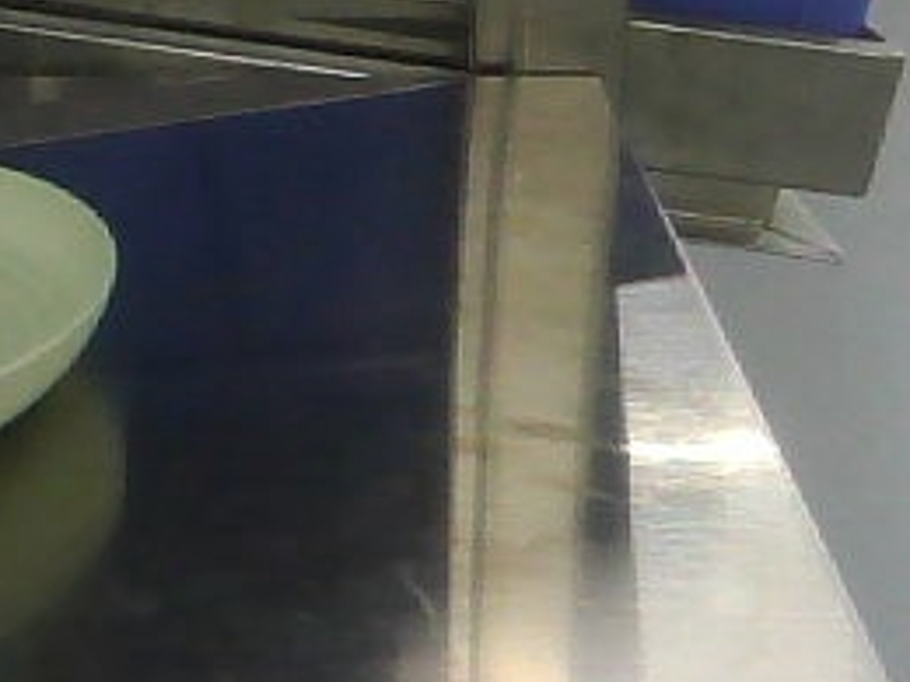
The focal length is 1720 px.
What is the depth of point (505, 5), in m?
0.727
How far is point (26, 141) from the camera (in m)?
0.809
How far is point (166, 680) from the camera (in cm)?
33.2
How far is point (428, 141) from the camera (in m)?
0.830
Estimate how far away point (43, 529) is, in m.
0.417
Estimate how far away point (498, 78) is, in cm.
74.0
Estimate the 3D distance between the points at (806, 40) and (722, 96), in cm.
5.1
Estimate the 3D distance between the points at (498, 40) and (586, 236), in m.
0.097
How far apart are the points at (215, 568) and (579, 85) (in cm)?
42.3
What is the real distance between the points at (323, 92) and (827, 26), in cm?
23.9
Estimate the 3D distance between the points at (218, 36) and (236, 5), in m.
0.016
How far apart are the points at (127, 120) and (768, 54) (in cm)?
29.5
